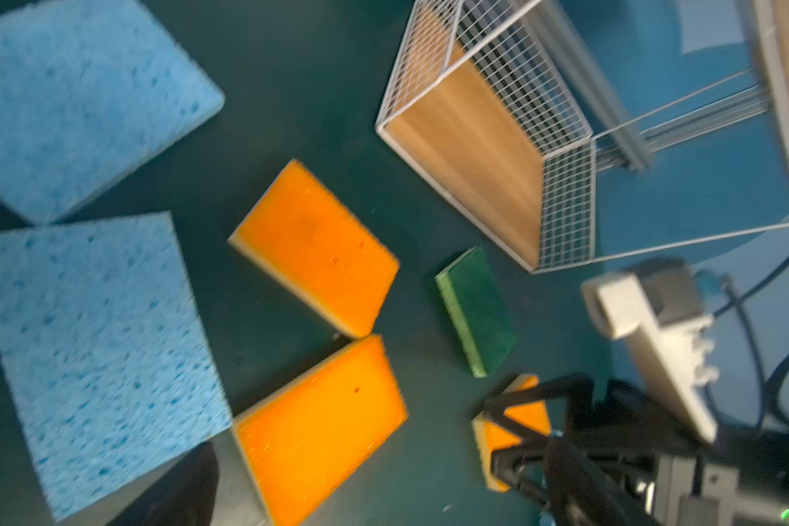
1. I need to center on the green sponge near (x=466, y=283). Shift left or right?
Right
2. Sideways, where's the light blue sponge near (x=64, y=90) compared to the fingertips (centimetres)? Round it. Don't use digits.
Left: sixteen centimetres
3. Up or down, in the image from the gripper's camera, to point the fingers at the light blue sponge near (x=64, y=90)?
Up
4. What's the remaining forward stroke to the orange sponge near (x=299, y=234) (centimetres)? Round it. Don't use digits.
Fourteen centimetres
